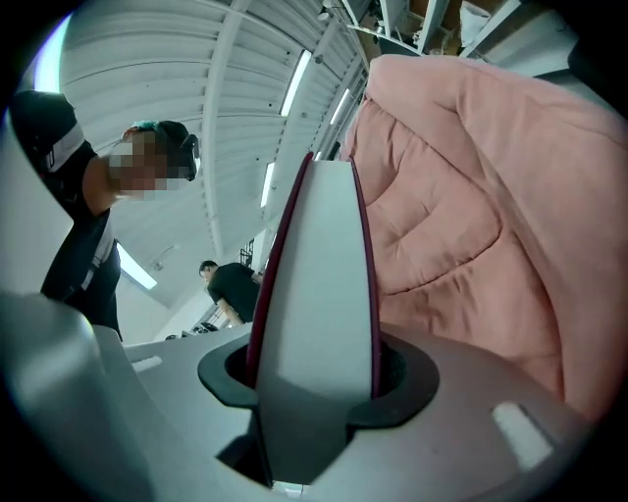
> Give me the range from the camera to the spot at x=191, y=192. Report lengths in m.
1.96 meters
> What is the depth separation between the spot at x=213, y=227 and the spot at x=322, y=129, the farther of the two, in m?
1.34 meters
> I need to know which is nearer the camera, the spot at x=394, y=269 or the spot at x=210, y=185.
the spot at x=394, y=269
